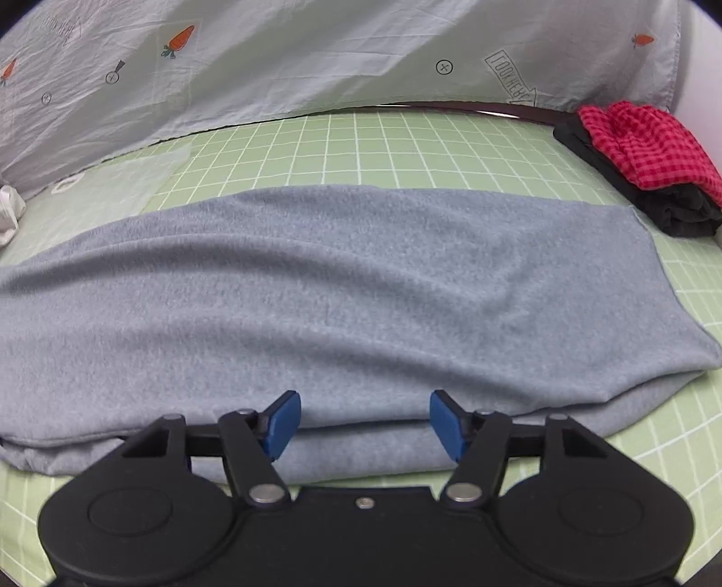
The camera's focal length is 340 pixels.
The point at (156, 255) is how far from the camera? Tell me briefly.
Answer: Approximately 25.0 cm.
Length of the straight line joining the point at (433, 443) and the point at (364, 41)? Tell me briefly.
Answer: That's roughly 54.1 cm.
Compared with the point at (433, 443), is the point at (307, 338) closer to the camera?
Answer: no
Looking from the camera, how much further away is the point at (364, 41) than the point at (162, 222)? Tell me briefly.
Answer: 11.5 cm behind.
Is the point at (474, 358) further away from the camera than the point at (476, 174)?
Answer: no
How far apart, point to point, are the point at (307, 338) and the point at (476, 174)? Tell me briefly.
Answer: They're about 28.4 cm apart.
